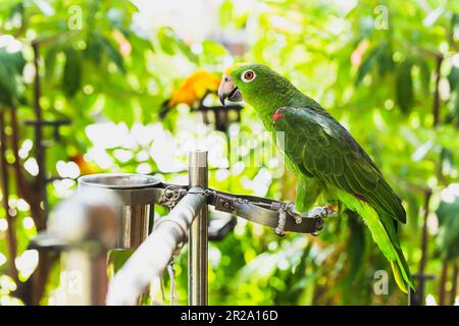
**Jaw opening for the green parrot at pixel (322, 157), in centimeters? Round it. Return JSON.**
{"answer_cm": 11}

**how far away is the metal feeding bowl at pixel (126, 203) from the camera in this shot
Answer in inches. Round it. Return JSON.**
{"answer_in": 43}

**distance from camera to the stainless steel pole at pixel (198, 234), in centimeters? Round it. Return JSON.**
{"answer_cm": 112}

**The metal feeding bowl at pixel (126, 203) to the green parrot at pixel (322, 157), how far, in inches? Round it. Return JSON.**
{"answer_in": 12}

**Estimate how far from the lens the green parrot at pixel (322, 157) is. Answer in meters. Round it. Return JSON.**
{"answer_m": 1.26}

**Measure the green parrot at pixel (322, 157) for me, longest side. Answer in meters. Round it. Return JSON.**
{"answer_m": 0.38}

